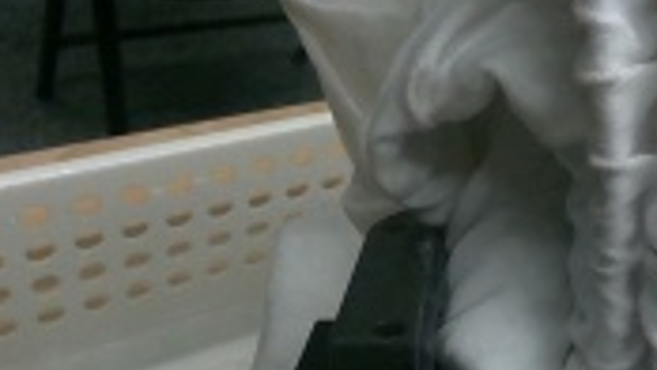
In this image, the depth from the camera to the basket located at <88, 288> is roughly 30.1 cm.
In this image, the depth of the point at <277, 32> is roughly 152.5 cm.
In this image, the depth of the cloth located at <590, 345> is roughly 7.8 cm.
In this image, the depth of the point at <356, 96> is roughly 10.5 cm.
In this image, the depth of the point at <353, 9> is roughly 10.0 cm.
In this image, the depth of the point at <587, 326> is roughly 7.9 cm.
